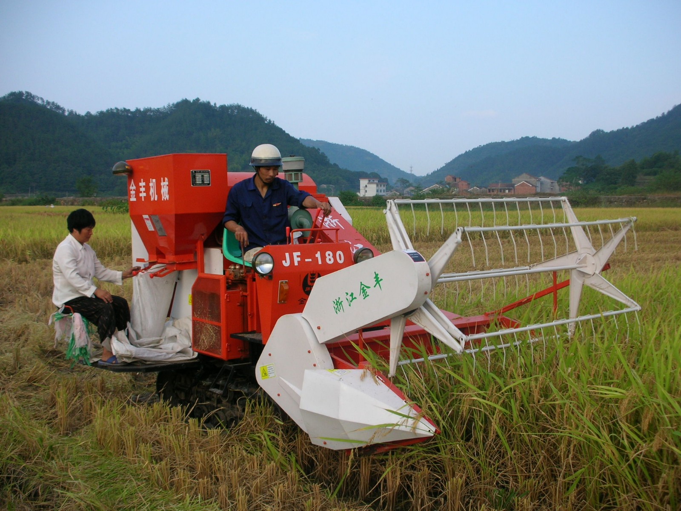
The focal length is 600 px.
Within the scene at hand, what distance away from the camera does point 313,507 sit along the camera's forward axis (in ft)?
10.1

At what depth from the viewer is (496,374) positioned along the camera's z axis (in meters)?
3.32

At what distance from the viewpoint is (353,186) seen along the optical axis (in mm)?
63875

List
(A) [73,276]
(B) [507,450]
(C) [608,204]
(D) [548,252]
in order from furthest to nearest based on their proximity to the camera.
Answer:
(C) [608,204] > (D) [548,252] > (A) [73,276] > (B) [507,450]

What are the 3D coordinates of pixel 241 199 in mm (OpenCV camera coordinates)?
(-734, -410, 4445)

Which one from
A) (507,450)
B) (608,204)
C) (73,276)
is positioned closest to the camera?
(507,450)

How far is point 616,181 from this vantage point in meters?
49.9

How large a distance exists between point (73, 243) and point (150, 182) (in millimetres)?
845

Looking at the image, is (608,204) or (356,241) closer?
(356,241)

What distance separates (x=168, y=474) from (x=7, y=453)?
3.13ft

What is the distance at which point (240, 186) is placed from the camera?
14.7 ft

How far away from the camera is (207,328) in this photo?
4.45 m

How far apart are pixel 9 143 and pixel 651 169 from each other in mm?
66349

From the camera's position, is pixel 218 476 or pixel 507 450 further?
pixel 218 476

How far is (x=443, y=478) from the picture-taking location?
3074 millimetres

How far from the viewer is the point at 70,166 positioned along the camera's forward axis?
6309 centimetres

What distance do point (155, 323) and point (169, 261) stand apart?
63 centimetres

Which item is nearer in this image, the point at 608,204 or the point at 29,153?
the point at 608,204

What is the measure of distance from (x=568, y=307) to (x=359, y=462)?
7.78ft

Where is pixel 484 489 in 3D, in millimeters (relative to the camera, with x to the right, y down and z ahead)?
(693, 1130, 2902)

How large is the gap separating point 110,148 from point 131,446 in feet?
244

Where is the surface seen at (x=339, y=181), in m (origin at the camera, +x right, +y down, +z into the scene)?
(-0.06, -7.21, 58.75)

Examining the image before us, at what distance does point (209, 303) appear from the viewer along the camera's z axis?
14.5 ft
